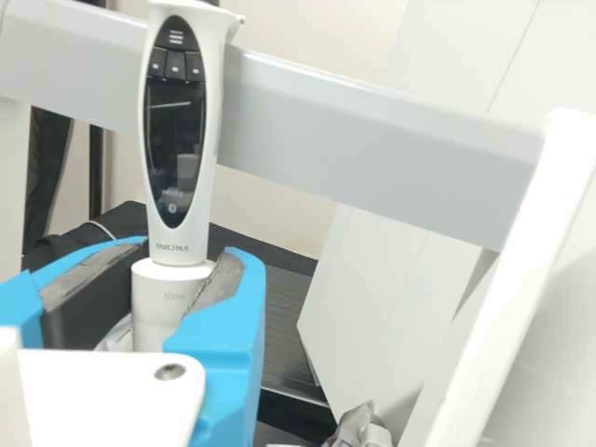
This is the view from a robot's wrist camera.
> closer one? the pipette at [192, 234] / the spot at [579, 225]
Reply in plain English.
Between the pipette at [192, 234] and the spot at [579, 225], the one closer to the camera is the pipette at [192, 234].
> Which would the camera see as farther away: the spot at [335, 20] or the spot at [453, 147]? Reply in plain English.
Of the spot at [335, 20] and the spot at [453, 147], the one with the larger depth is the spot at [335, 20].
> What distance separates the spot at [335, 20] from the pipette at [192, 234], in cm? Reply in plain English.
The distance from the spot at [335, 20] to the pipette at [192, 234] is 93.2 centimeters.
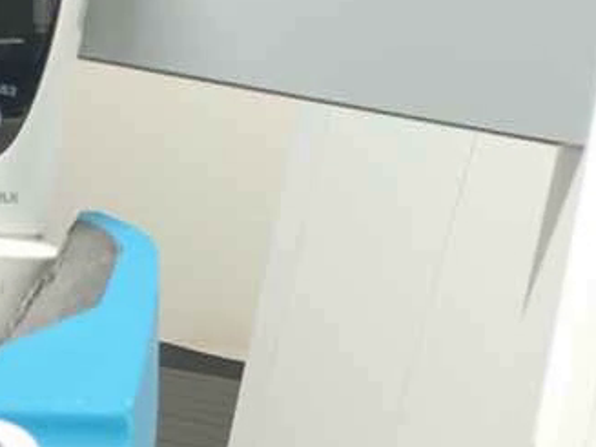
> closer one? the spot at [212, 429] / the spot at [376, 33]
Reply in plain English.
Between the spot at [212, 429] and the spot at [376, 33], the one closer to the camera is the spot at [376, 33].
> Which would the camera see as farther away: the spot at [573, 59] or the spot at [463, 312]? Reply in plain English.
Of the spot at [573, 59] and the spot at [463, 312], the one with the larger depth is the spot at [463, 312].
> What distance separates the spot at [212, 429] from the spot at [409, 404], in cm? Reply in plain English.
The distance from the spot at [212, 429] to the spot at [409, 404] is 33.9 centimeters.
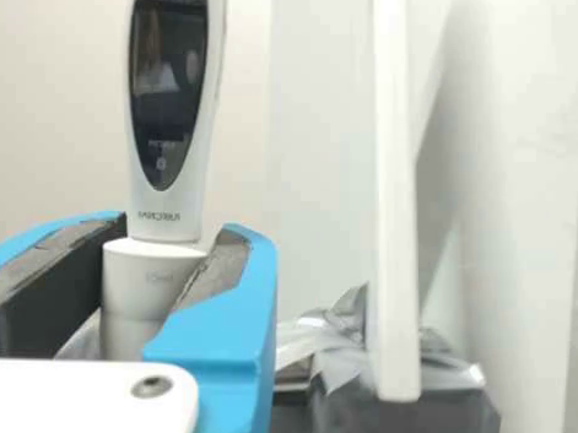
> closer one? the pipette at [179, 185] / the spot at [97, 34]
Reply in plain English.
Between the pipette at [179, 185] and the spot at [97, 34], the one closer to the camera is the pipette at [179, 185].
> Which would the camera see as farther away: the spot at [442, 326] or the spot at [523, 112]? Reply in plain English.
Of the spot at [442, 326] and the spot at [523, 112], the one with the larger depth is the spot at [442, 326].
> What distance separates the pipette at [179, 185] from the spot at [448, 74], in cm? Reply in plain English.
The distance from the pipette at [179, 185] to the spot at [448, 74] is 28.1 centimeters.
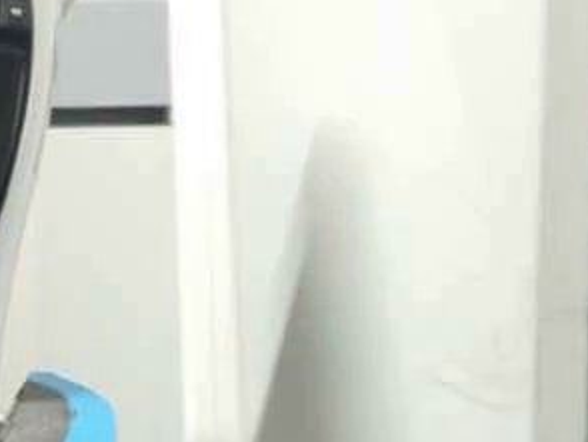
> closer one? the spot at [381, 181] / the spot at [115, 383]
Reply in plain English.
Between the spot at [381, 181] and the spot at [115, 383], the one closer to the camera is the spot at [381, 181].
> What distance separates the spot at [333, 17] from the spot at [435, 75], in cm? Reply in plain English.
The distance from the spot at [333, 17] to the spot at [435, 75] is 5.9 centimeters.
